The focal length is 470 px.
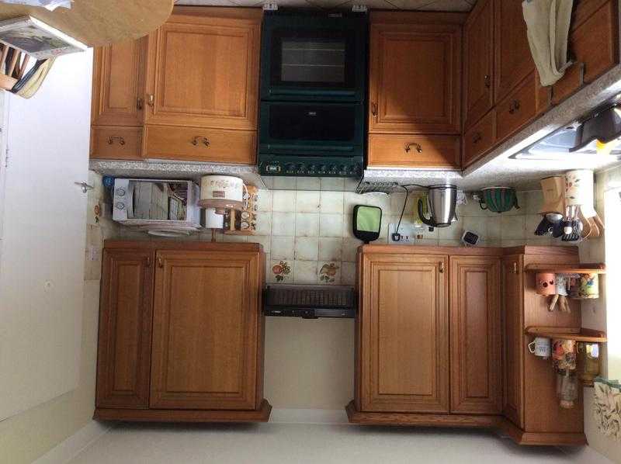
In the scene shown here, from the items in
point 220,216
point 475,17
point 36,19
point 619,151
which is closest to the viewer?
point 36,19

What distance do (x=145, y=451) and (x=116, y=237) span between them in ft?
3.73

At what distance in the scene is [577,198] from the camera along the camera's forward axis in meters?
2.03

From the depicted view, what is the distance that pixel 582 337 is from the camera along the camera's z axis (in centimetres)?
201

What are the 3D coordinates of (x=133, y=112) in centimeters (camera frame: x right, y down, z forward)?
(-86, -58, 226)

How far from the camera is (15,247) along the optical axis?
1.49 metres

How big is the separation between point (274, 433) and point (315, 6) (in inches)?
85.0

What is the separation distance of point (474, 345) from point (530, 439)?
47cm

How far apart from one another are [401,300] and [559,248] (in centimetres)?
78

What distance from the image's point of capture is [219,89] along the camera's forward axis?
7.43 ft

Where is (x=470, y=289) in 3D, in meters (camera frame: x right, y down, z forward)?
(0.81, 0.30, 2.39)

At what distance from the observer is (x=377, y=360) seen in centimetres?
233

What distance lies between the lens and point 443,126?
2.27 m

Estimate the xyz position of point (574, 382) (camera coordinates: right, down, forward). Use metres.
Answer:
(1.17, 0.67, 2.08)

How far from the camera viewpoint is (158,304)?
7.68 feet

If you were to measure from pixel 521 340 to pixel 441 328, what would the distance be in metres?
0.37

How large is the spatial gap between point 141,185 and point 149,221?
197 millimetres

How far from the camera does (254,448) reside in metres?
2.19

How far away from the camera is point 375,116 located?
7.43 feet

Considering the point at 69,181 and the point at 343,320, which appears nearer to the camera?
the point at 69,181

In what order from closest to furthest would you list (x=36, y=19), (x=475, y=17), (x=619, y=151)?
(x=36, y=19) → (x=619, y=151) → (x=475, y=17)

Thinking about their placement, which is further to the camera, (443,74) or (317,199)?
(317,199)

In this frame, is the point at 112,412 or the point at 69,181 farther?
the point at 112,412
